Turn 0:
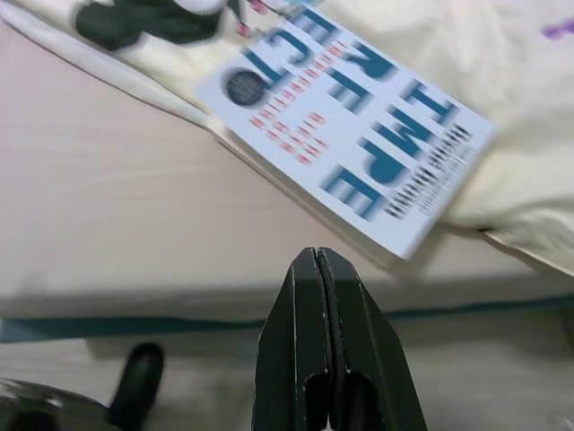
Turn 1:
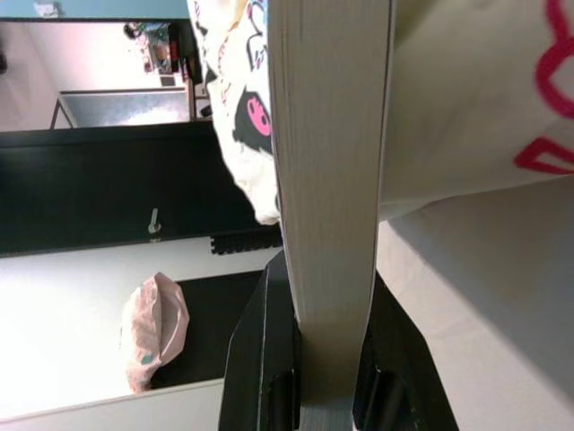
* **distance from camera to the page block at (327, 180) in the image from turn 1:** 5.9 cm
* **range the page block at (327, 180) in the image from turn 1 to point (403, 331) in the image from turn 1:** 3.5 cm
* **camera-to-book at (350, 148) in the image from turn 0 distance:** 30.8 cm
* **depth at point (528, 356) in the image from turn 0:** 86.9 cm
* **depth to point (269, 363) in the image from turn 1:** 6.3 cm
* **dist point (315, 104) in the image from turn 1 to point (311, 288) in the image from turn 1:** 3.1 cm
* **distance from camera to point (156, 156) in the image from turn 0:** 37.4 cm
